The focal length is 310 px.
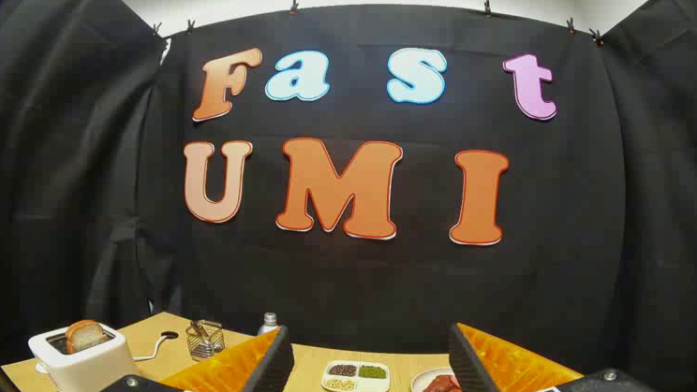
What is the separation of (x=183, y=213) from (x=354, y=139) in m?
0.74

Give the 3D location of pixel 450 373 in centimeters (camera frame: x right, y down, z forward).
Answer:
(23.6, 49.3, 59.5)

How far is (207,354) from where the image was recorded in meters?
0.61

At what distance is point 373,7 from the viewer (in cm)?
101.6

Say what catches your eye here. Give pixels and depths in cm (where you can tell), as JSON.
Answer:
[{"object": "small bottle", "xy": [269, 321], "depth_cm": 61.3}, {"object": "white toaster", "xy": [83, 366]}, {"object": "wire basket", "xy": [204, 339]}, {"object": "white divided dish", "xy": [356, 378], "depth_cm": 59.7}]

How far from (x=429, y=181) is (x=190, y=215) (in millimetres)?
881

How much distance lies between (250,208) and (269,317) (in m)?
0.48

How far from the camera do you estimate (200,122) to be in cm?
110.5

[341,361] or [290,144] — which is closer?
[341,361]

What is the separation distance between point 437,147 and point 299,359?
80.1 cm

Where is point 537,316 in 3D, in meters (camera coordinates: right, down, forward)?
(0.570, 0.424, 0.742)

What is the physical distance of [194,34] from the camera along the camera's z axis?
122.5 cm

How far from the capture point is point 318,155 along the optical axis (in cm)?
94.7

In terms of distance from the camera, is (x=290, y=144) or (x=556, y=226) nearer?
(x=556, y=226)

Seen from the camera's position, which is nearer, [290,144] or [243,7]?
[290,144]

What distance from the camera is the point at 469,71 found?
35.14 inches

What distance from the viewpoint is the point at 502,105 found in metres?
0.85

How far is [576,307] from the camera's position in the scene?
712 mm
